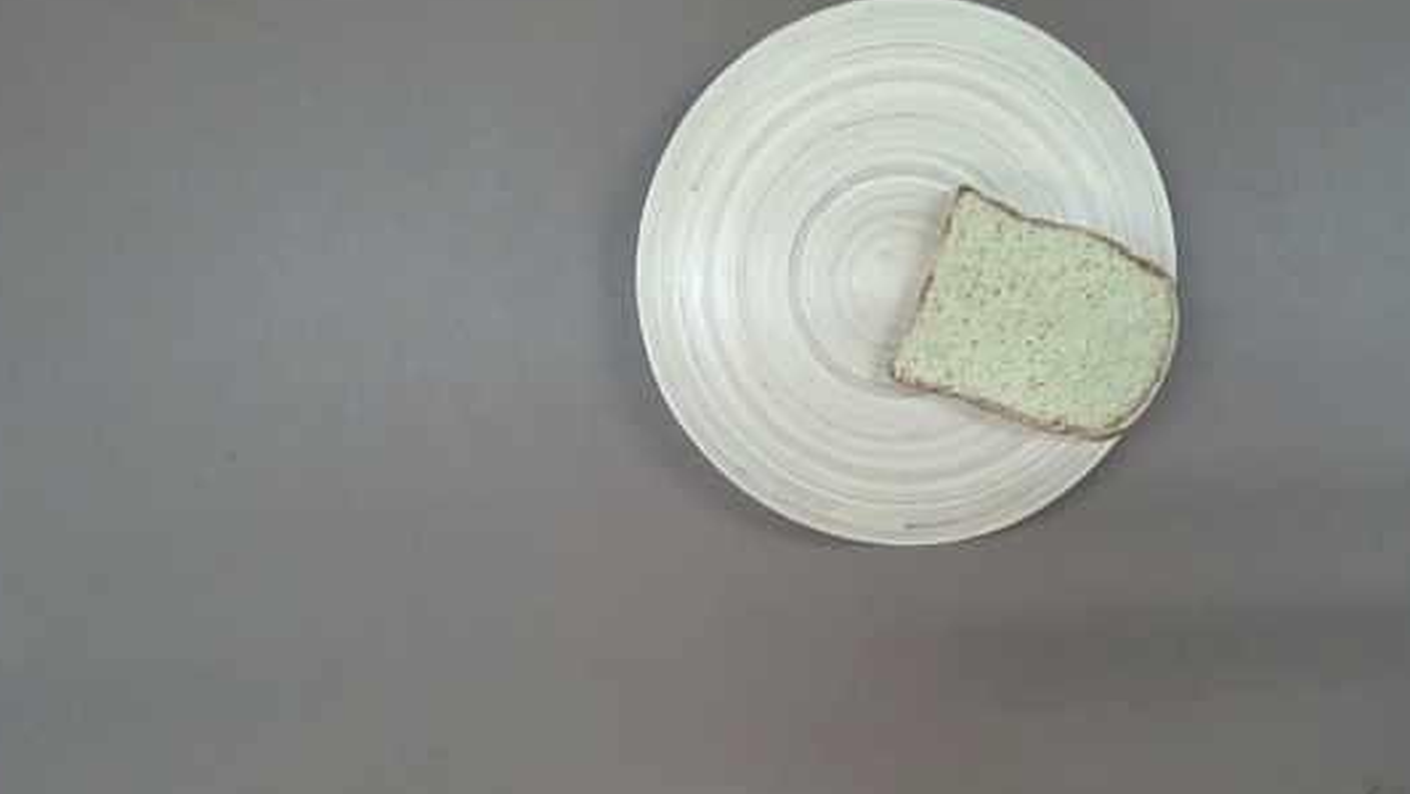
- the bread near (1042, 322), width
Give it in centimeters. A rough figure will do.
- approximately 14 cm
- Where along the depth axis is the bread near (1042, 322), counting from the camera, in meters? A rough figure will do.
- approximately 0.58 m
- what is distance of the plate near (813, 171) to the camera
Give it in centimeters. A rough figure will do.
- approximately 60 cm
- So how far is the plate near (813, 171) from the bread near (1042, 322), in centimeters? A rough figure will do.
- approximately 16 cm
